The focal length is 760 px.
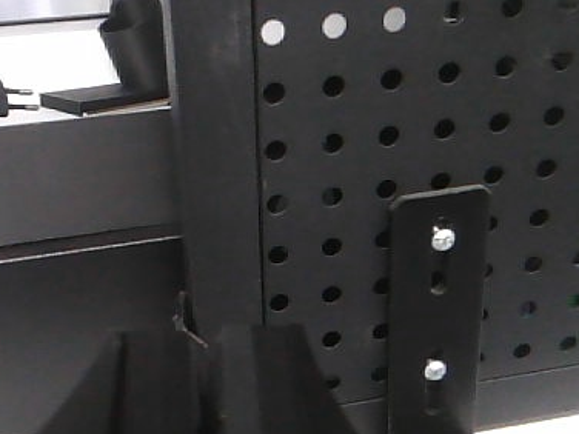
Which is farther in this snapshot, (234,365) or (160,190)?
(160,190)

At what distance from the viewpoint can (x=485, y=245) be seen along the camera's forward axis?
0.762ft

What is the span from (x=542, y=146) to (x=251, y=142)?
0.085 meters

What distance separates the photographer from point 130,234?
243mm

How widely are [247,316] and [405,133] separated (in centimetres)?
6.9

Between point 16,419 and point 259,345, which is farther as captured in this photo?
point 16,419

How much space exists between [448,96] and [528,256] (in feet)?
0.202

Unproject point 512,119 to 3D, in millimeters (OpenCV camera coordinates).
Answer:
(61, -27, 219)

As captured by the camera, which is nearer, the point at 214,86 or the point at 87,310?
the point at 214,86

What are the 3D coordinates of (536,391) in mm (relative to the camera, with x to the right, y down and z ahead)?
(81, 58, 267)

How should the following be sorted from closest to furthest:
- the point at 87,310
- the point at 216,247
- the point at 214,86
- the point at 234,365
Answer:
the point at 234,365 → the point at 214,86 → the point at 216,247 → the point at 87,310

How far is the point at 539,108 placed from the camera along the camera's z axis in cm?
22.0

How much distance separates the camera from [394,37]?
0.199 metres

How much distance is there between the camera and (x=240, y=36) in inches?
7.35

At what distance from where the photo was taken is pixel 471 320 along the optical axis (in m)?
0.242

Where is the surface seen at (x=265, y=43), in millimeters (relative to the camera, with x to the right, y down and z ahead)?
(-6, -43, 190)

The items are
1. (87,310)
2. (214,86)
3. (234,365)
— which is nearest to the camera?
(234,365)

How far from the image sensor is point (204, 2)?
18.1cm

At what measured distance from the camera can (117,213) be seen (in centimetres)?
24.7

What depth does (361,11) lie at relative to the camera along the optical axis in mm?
193

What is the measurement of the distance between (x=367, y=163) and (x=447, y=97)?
27 mm

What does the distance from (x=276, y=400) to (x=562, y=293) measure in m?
0.180

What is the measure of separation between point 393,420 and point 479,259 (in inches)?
2.36
